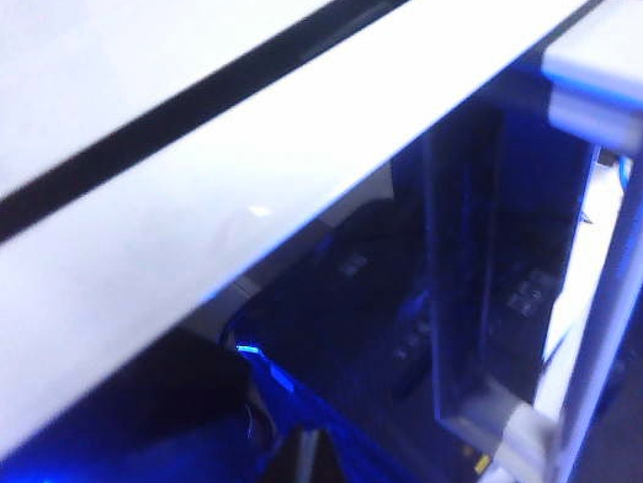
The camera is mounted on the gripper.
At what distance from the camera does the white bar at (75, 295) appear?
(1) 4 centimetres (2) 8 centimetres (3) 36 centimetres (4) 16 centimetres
(2)
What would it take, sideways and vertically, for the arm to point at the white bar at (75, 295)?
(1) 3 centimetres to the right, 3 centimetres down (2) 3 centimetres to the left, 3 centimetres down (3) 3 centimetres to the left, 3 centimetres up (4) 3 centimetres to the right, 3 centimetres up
(3)
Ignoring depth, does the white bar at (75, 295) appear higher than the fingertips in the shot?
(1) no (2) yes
(2)
